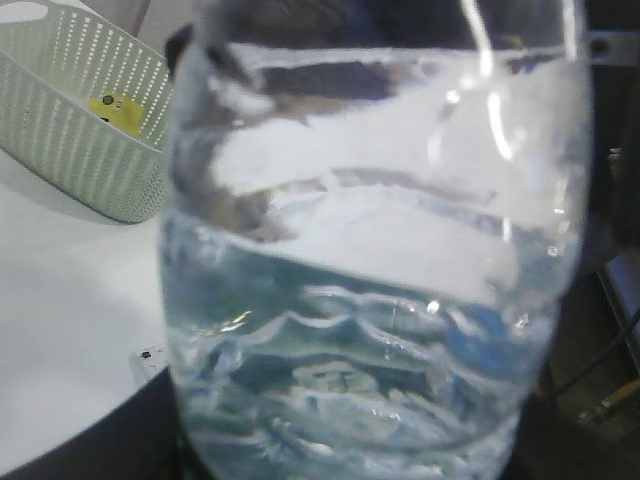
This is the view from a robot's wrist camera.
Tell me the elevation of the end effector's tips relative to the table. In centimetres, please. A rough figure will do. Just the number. 22
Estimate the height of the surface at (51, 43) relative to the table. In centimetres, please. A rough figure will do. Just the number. 6
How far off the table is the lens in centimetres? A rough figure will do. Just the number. 31
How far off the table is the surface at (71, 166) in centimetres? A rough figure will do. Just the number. 4
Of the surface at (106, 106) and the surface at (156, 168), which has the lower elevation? surface at (106, 106)
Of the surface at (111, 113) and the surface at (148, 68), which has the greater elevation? surface at (148, 68)
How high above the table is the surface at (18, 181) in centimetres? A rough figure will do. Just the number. 0
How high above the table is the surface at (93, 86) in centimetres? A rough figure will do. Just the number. 3
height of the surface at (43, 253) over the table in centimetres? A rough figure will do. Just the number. 0
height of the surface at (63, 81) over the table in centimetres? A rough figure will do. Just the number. 2
